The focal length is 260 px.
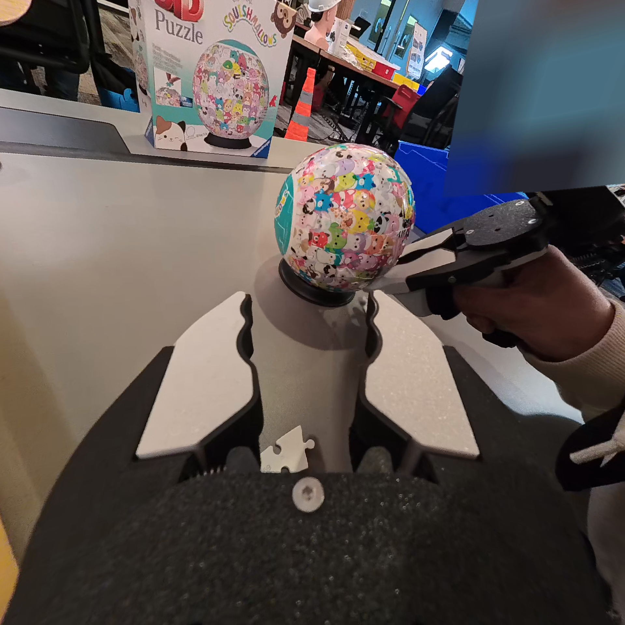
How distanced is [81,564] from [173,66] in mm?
461

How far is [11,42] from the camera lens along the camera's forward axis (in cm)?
107.1

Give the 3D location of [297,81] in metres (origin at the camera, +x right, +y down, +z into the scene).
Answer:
(-0.149, -2.222, 2.519)

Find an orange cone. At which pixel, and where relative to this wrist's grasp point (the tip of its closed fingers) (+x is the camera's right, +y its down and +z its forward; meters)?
[302,106], offset (-0.060, -1.311, 1.539)

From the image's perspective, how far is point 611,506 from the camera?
0.214 m

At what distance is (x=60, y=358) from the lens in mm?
160

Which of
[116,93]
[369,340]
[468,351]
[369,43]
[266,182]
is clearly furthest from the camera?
[369,43]

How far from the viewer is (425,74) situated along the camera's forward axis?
143.61 inches

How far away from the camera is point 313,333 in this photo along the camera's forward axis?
0.791 ft

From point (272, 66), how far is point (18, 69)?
1.649 meters

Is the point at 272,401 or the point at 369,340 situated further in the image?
the point at 272,401

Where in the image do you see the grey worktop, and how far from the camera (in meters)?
(135, 257), 0.231 meters

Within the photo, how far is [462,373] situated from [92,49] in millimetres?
2210

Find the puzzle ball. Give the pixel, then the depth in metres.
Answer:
[343,218], 0.190 metres

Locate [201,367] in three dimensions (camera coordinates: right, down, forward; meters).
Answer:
(-0.034, 0.017, 0.081)

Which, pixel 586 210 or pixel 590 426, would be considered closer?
pixel 586 210

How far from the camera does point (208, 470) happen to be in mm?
65

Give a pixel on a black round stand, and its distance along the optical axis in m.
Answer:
(314,292), 0.266 m

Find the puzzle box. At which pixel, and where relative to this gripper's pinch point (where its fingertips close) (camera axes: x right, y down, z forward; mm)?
[209, 77], offset (-136, -304, 208)

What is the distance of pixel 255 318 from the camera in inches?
9.07

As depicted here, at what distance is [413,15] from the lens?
4895 millimetres

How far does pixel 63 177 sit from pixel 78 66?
1.516 m
